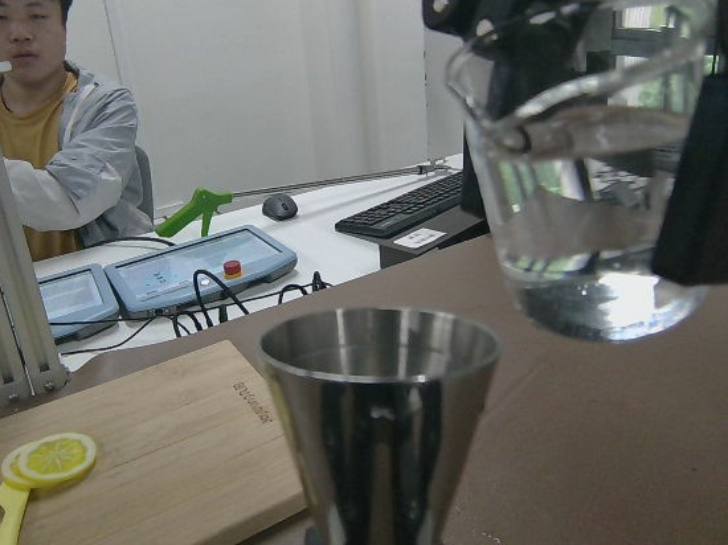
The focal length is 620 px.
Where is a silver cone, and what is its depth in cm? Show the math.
Pixel: (377, 389)
Edge pixels: (285, 426), (475, 426)
Apparent size = 475 - 285 = 190 px
True size: about 4.6 cm
Distance = focal length * true size / apparent size = 620 * 4.6 / 190 = 15.0 cm
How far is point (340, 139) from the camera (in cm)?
272.5
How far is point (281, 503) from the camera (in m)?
0.435
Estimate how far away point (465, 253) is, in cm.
85.5
